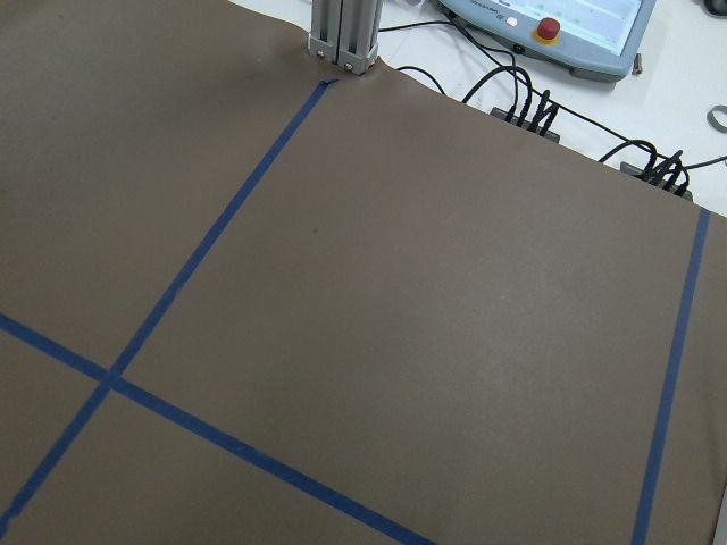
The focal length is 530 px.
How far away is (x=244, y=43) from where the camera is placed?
21.77 inches

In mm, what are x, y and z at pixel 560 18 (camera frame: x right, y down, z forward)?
(280, -360, 749)

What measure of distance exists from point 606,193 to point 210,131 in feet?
1.270

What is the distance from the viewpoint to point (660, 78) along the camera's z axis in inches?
29.88

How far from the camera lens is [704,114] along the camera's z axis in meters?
0.736

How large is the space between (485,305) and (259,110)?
28.6cm

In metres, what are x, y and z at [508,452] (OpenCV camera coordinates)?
(0.107, 0.136, 0.392)

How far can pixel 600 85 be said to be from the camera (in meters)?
0.736

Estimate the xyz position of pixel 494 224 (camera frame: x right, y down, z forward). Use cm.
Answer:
(12.0, -4.3, 48.5)

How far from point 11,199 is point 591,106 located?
0.686 metres

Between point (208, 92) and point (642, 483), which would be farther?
point (208, 92)

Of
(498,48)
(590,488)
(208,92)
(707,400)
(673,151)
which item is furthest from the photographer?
(498,48)

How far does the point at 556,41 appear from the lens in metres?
0.721

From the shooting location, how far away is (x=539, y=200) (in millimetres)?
503

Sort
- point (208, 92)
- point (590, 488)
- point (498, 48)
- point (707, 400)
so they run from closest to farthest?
1. point (590, 488)
2. point (707, 400)
3. point (208, 92)
4. point (498, 48)

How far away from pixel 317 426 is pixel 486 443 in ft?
0.417

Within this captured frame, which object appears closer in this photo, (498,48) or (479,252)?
(479,252)

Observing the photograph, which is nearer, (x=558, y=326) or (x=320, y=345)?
(x=320, y=345)

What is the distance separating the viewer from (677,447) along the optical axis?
0.408 meters

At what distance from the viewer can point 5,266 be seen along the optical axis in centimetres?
41.3

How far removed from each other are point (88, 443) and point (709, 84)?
2.937 ft

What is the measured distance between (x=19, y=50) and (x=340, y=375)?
0.452 meters

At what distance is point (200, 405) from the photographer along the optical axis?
38.2 cm
